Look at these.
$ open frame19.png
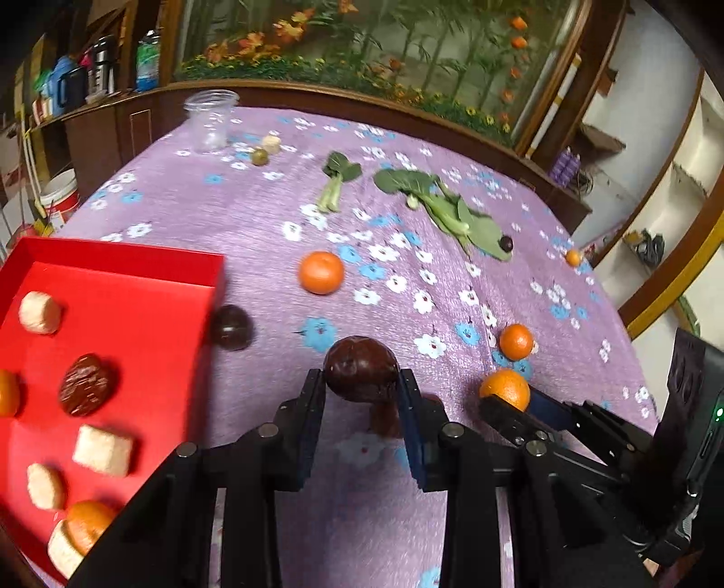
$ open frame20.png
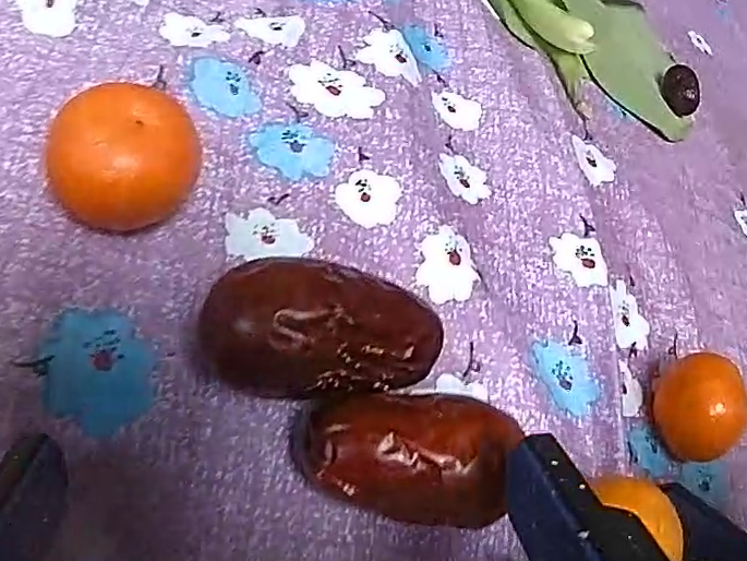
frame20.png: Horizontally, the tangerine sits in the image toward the left.
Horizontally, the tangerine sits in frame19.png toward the right.
